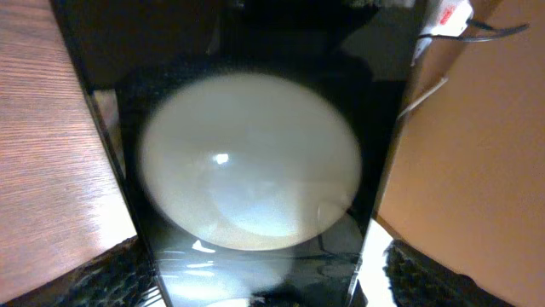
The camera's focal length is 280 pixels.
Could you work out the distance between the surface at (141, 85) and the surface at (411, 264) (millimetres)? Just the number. 91
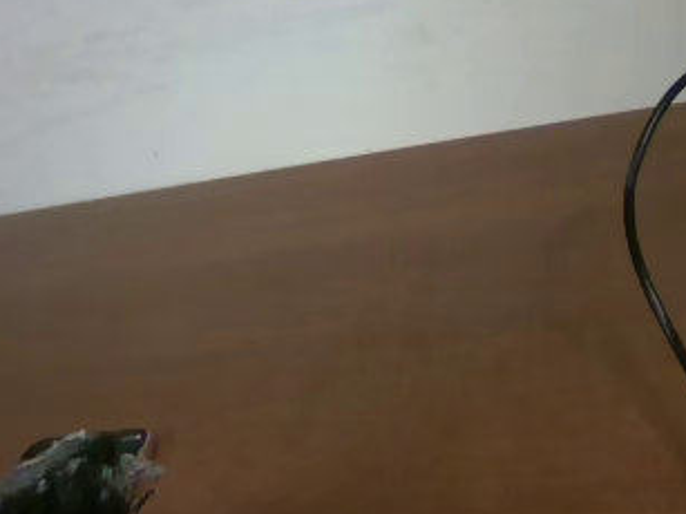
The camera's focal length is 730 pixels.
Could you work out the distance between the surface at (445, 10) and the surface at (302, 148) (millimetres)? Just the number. 182
